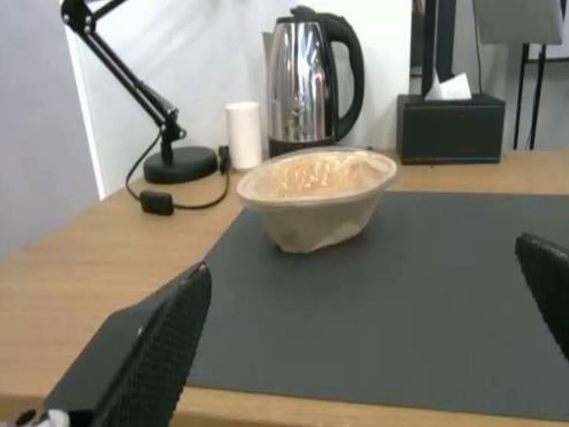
Prompt: Would a 30 centimetres slot accommodate the bowl @ (334, 201) widthwise? True or false?
Response: True.

Prompt: Camera-to-bowl @ (334, 201) range?
Response: Roughly 38.0 centimetres from the viewpoint.

